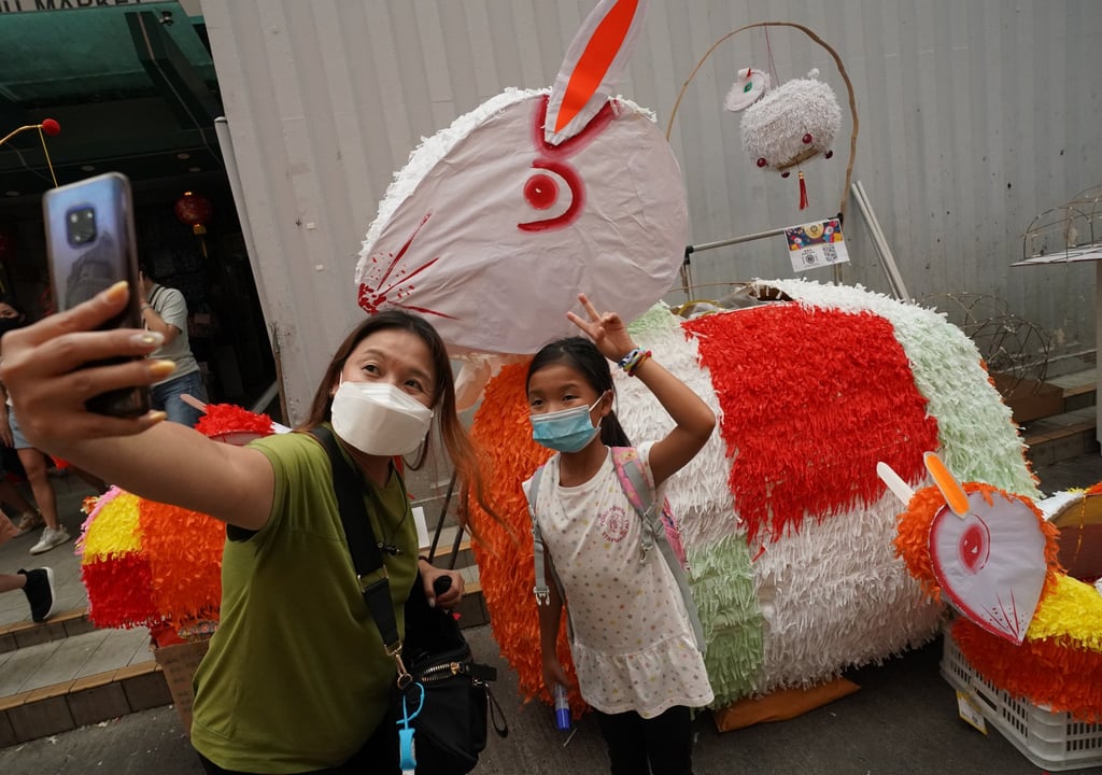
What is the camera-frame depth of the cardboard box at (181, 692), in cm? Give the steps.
Edge pixels: (207, 639), (186, 735)
Physical size across the view ≈ 30.7 cm
Apparent size = √((207 - 186)² + (735 - 639)²) = 98 px
Focal length ≈ 620 px
Distance from the camera = focal length × physical size / apparent size = 620 × 30.7 / 98 = 194.2 cm
